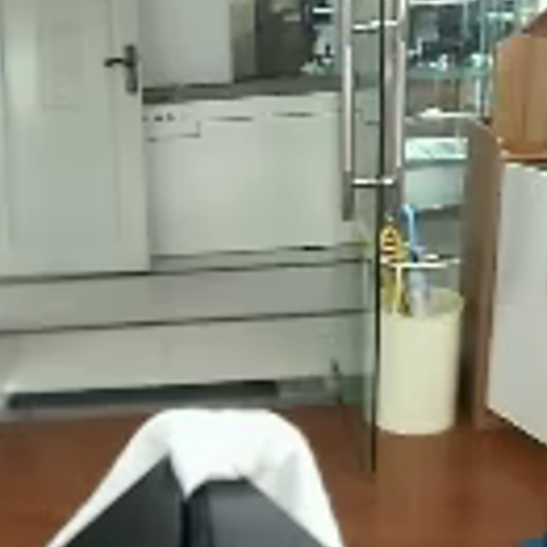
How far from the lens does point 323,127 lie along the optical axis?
1.636m

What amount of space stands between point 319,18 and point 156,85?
0.287 m

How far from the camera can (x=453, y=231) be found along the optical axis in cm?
168.2

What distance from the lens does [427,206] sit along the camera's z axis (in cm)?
166.5

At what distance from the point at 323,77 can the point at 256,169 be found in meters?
0.197

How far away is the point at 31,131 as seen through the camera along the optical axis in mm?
1612

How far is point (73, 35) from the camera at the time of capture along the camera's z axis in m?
1.552

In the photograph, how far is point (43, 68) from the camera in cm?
156.8

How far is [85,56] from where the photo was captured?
1566 mm

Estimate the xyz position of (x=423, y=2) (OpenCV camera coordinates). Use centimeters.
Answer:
(23.0, -41.9, 151.4)

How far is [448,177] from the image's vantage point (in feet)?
5.407

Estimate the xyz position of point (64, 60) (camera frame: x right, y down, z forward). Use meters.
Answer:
(-0.345, -0.353, 1.566)

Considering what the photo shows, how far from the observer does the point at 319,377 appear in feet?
6.083

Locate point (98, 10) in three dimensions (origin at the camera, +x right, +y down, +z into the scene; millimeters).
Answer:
(-284, -427, 1540)
